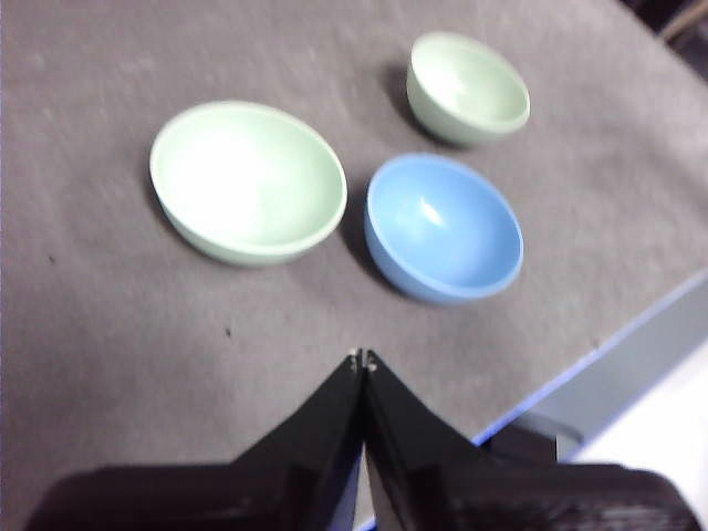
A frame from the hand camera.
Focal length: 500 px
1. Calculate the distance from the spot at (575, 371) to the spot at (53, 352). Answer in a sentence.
The vector from the spot at (575, 371) to the spot at (53, 352) has a length of 16.2 in.
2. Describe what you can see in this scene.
Some pale green and blue bowls sit on a grey-brown surface. The dark fingers of a gripper come in from the bottom of the view, and a bright white area shows beyond the edge of the surface at the lower right.
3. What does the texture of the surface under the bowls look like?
Mottled, with a few dark specks
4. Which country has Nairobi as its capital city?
Nairobi is the capital of Kenya.
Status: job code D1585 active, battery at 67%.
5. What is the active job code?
The active job code is D1585.
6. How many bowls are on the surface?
Three bowls
